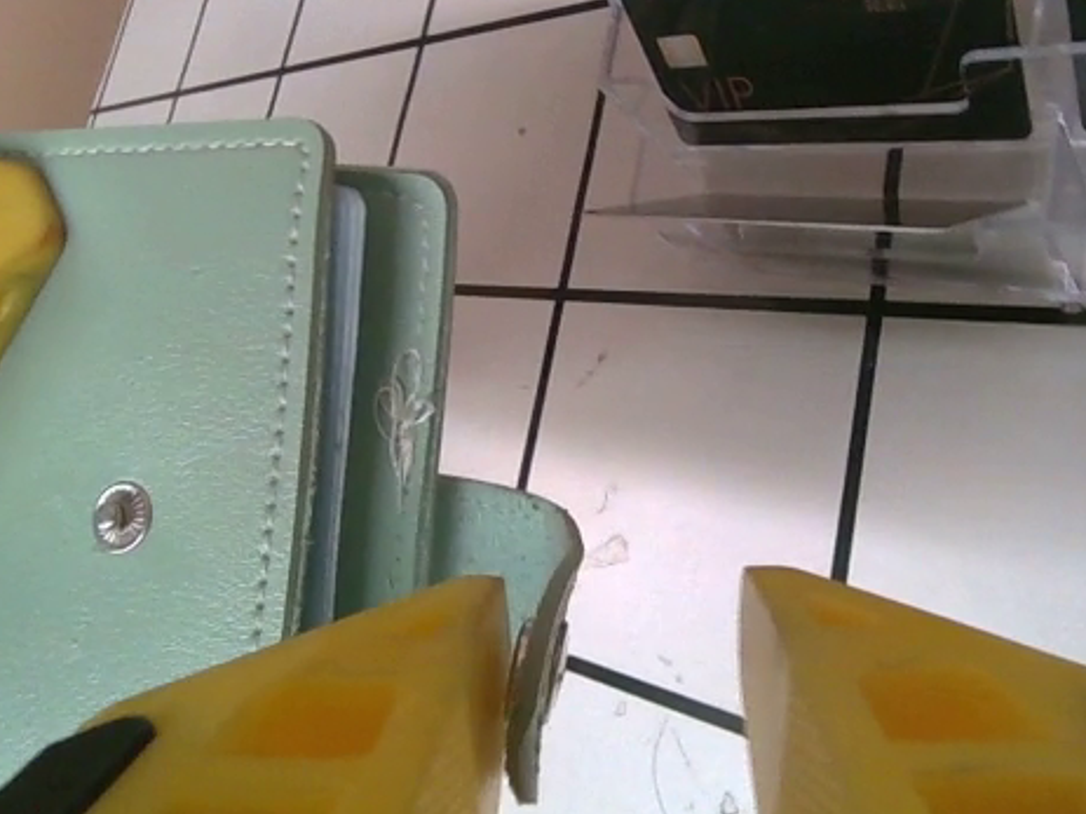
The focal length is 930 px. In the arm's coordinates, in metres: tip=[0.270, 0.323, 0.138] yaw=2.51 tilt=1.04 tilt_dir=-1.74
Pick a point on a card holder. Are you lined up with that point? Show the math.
Card holder: pixel (158, 388)
Going straight down, the gripper lands at: (1000, 647)
Gap right in the image ≈ -0.057 m
Gap up in the image ≈ 0.030 m
Image right, in the arm's axes = (cos(yaw), sin(yaw)) = (cos(2.51), sin(2.51)) = (-0.807, 0.590)
Image up, in the arm's axes = (-sin(yaw), cos(yaw)) = (-0.590, -0.807)
Move = gap right × image right + gap up × image up = -0.057 × (-0.807, 0.590) + 0.030 × (-0.590, -0.807) = (0.028, -0.058) m
Goal = tip + move = (0.270, 0.323) + (0.028, -0.058) = (0.298, 0.265) m
Length of the move = √(0.028² + (-0.058)²) = 0.064 m
Lined up (within 0.02 m)? 0.064 ≥ 0.02, so no
